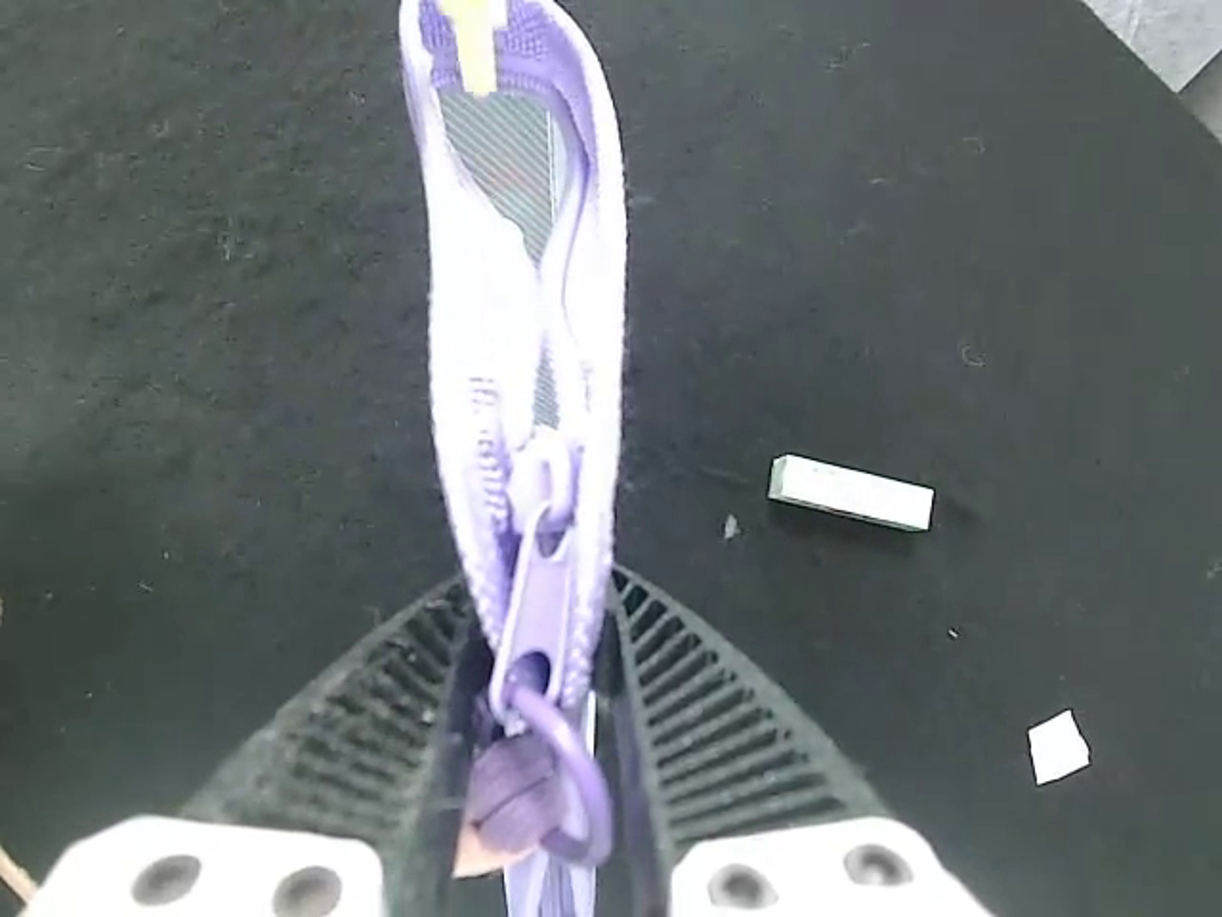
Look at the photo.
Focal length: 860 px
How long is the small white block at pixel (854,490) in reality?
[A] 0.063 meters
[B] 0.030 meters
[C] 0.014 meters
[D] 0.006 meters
[A]
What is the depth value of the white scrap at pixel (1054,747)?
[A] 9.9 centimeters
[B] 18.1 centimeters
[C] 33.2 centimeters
[C]
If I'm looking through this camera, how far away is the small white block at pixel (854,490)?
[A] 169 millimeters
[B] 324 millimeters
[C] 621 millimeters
[B]
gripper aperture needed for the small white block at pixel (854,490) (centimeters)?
1.9 centimeters
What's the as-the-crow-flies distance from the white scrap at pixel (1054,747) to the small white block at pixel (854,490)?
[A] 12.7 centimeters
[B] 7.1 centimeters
[A]
